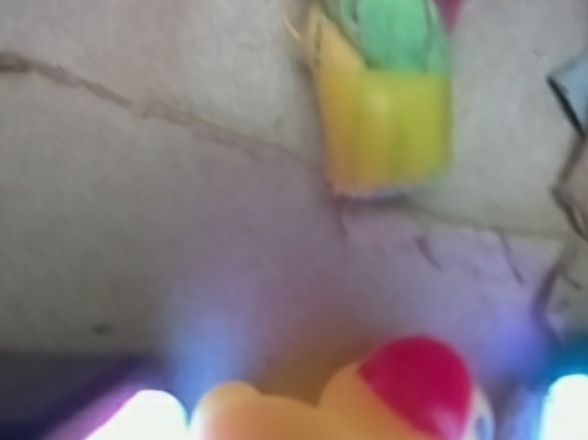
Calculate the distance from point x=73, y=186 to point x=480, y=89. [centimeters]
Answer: The distance is about 4.8 cm.
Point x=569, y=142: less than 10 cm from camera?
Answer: Yes.
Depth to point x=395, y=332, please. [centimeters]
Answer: About 6.4 cm from the camera.
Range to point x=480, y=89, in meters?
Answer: It's roughly 0.061 m from the lens.
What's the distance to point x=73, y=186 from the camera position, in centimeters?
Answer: Maybe 6.2 cm.
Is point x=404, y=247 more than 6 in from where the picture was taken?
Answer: No.
